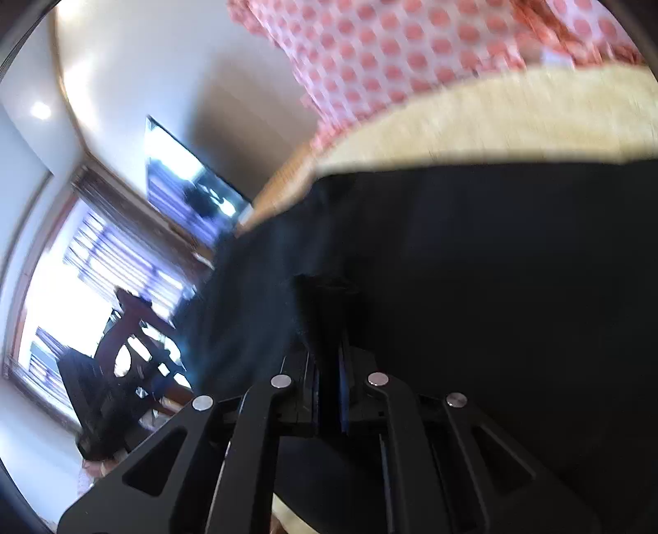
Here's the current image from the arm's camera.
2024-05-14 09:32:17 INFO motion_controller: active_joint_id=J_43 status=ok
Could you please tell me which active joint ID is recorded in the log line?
J_43

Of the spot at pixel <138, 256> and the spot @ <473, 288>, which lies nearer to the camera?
The nearer one is the spot @ <473, 288>.

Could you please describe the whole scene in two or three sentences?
The tilted view shows a bedroom, with a large piece of black fabric in front of the gripper on a bed with a pale yellow cover. A pink spotted pillow with a ruffled edge lies at the top of the bed. In the background are a wall-mounted screen, a bright window and a dark wooden chair with something black on it.

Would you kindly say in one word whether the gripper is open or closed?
Closed

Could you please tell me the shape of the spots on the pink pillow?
Round dots

